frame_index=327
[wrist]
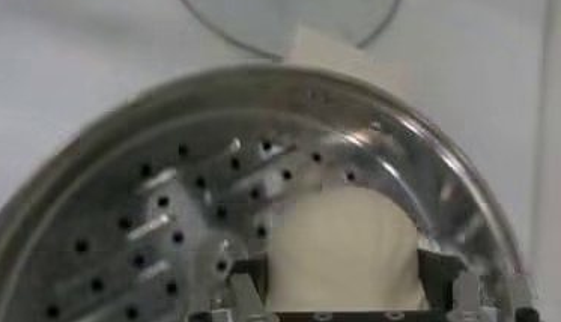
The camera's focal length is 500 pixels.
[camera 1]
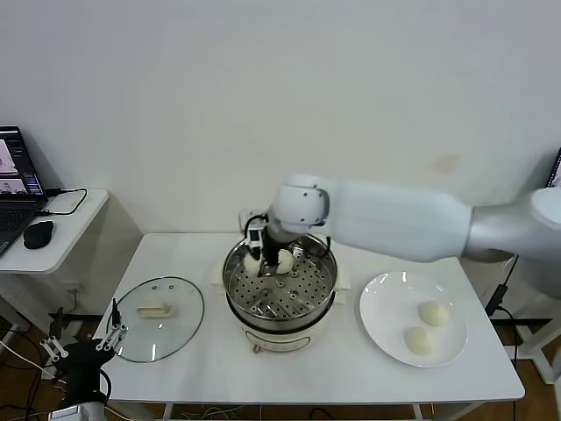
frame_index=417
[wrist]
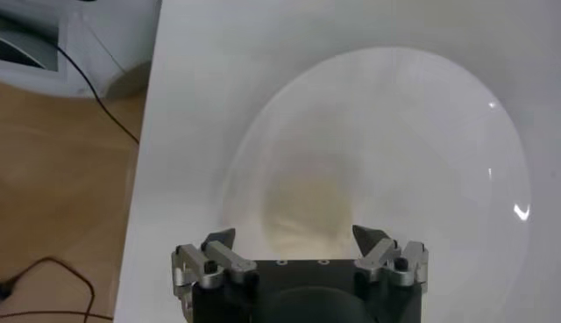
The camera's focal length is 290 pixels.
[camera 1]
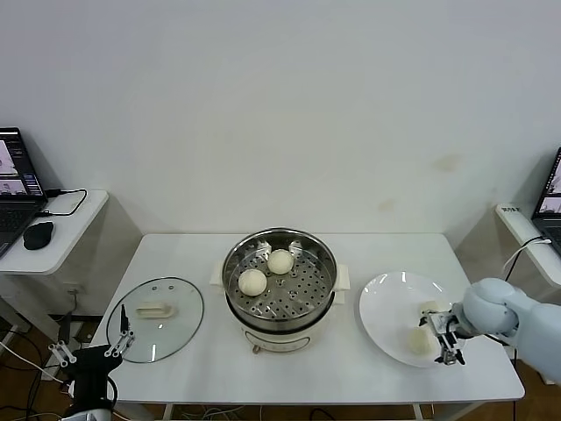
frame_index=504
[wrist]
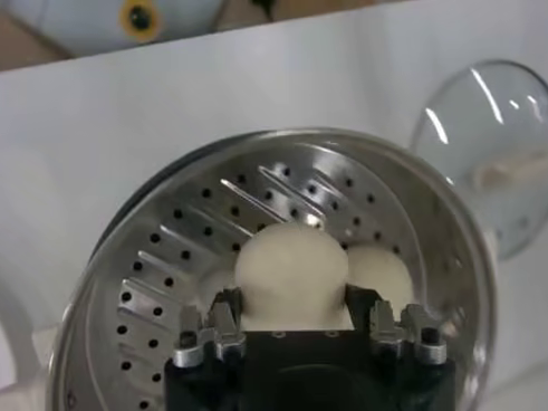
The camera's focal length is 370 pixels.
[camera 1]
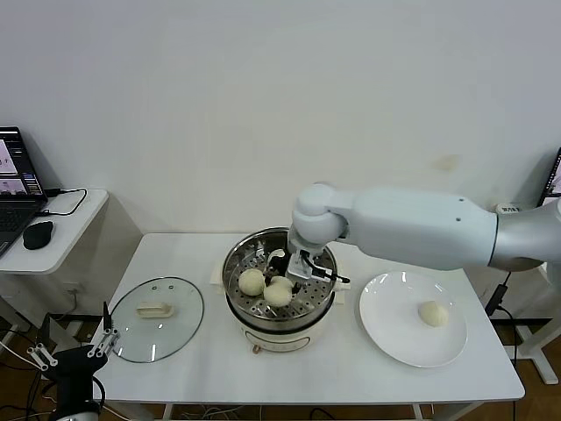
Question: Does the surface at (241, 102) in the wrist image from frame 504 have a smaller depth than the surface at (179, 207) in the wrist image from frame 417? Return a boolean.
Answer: False

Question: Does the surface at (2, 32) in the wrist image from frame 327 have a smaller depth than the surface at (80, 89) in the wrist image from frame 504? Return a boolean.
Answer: False

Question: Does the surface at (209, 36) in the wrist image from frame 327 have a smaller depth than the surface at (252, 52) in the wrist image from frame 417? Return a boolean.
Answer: False

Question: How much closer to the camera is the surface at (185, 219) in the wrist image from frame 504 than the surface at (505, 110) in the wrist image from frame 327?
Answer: 327 millimetres

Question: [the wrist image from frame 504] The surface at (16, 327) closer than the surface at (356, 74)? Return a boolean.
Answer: True

